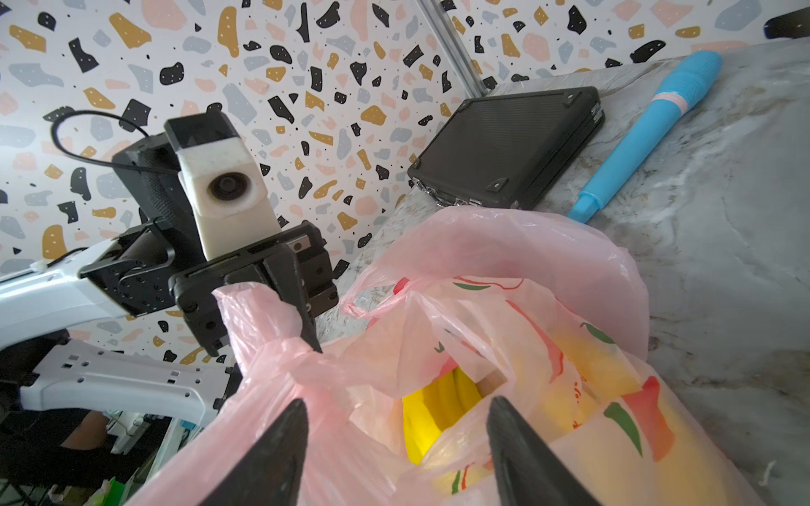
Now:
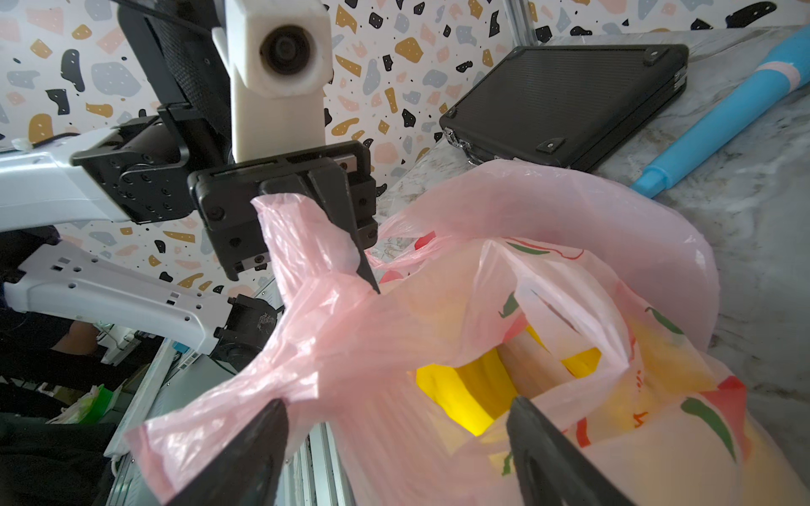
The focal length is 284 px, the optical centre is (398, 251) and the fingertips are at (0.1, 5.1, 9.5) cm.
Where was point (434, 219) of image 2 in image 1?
[404, 266]
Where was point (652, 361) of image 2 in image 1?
[590, 371]
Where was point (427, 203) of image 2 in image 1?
[394, 253]
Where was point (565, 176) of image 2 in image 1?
[503, 215]
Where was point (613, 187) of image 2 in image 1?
[543, 219]
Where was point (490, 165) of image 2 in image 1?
[442, 213]
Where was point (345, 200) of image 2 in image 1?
[293, 278]
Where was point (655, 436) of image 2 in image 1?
[580, 441]
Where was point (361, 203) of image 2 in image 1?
[319, 271]
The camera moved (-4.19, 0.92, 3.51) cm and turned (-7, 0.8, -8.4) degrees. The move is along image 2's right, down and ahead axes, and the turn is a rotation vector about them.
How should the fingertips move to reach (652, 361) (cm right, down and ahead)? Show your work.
Match in image 1: (590, 371)
Lens distortion: small
With the camera's turn undone = (590, 371) rotated by (7, -0.8, 8.4) degrees = (559, 356)
Parallax in x = 559 - 652 = -93 px
Pixels from centre = 559 - 398 = 161 px
Depth = (focal length * move right - pixels from centre * move ahead) / parallax = (284 * (-4.19) - 161 * 3.51) / (-93) = (-1189.96 - 565.11) / (-93) = -1755.07 / (-93) = 18.9 cm
Right of the camera ≈ 16.9 cm
Down from the camera ≈ 6.9 cm
Offset = (right, down, depth) - fingertips = (16.9, 6.9, 18.9) - (0.1, 5.1, 9.5) = (16.8, 1.8, 9.4) cm
Would closing now pinch that exact spot? no
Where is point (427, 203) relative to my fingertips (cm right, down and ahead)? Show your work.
Match in image 1: (394, 253)
Lens distortion: small
With the camera's turn undone = (394, 253) rotated by (7, -0.8, 8.4) degrees = (392, 217)
Parallax in x = 392 - 427 = -35 px
Pixels from centre = 392 - 398 = -6 px
Depth = (focal length * move right - pixels from centre * move ahead) / parallax = (284 * (-4.19) - (-6) * 3.51) / (-35) = (-1189.96 - (-21.06)) / (-35) = -1168.9 / (-35) = 33.4 cm
Right of the camera ≈ 3.3 cm
Down from the camera ≈ -5.3 cm
Offset = (right, down, depth) - fingertips = (3.3, -5.3, 33.4) - (0.1, 5.1, 9.5) = (3.2, -10.4, 23.9) cm
Would closing now pinch that exact spot? no
